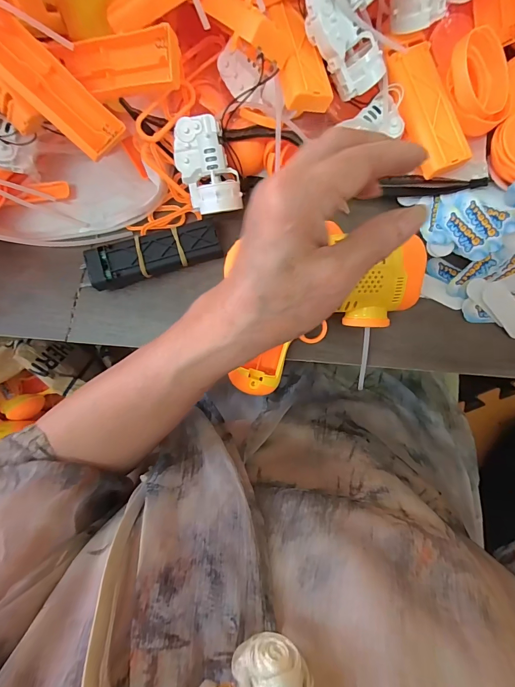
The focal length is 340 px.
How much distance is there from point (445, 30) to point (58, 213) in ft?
1.159

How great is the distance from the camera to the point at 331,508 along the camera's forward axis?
0.200m

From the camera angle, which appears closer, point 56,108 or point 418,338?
point 56,108

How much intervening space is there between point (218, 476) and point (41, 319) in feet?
0.686

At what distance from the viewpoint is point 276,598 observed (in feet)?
0.534

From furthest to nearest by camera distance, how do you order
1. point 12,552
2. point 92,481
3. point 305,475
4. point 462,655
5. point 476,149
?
point 476,149 → point 305,475 → point 92,481 → point 12,552 → point 462,655

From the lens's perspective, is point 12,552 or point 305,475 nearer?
point 12,552

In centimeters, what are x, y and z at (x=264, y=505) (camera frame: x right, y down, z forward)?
(0.4, 9.8, 20.4)

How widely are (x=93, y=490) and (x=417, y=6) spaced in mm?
392

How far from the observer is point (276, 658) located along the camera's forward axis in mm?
128

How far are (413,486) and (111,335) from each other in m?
0.291

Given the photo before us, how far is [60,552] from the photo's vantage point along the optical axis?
18.3 cm

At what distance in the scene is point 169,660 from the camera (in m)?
0.134

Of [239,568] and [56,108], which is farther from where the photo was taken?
[56,108]

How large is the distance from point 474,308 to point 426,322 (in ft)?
0.128

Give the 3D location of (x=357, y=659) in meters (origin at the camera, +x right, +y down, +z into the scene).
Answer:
(0.042, 0.131, 0.140)

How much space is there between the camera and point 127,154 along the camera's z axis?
11.62 inches

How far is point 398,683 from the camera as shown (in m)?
0.131

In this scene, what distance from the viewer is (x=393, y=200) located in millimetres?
290

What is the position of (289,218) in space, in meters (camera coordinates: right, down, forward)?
(0.013, -0.051, 0.140)

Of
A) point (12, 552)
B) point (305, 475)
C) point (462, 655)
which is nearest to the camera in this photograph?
point (462, 655)

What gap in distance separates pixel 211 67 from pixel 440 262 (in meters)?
0.249

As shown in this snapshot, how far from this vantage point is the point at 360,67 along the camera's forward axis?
24.2cm
